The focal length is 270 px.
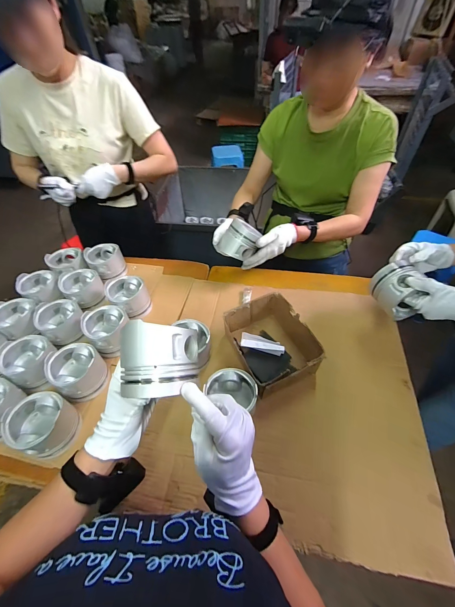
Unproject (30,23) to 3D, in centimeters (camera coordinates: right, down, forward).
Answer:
(-47.2, -67.1, 65.1)

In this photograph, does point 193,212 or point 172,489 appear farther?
point 193,212

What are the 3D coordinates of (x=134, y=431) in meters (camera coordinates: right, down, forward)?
(-0.125, 0.173, 0.366)

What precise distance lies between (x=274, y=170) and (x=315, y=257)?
0.328 metres

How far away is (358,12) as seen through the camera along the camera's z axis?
1.814 ft

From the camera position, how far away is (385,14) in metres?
0.557

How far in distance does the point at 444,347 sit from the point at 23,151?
1523mm

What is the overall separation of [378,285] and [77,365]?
70.1cm

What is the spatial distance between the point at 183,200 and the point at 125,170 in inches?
46.90

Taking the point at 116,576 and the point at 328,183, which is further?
the point at 328,183

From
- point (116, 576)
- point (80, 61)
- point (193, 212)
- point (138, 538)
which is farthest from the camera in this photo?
point (193, 212)

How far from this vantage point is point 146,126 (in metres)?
0.882

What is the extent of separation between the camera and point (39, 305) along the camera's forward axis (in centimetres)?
68.5

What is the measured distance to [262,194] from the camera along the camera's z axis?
3.924ft

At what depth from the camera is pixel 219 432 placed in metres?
0.309

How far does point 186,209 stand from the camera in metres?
2.095

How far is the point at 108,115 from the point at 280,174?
58.0cm

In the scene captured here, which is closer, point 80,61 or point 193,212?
point 80,61

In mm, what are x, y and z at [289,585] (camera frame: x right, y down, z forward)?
(74, 340, 327)

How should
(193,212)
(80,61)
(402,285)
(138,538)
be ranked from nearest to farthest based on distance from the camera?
1. (138,538)
2. (402,285)
3. (80,61)
4. (193,212)

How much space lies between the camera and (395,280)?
55.5 centimetres

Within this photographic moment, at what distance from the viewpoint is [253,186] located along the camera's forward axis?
3.129 ft

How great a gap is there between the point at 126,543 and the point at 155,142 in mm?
1052
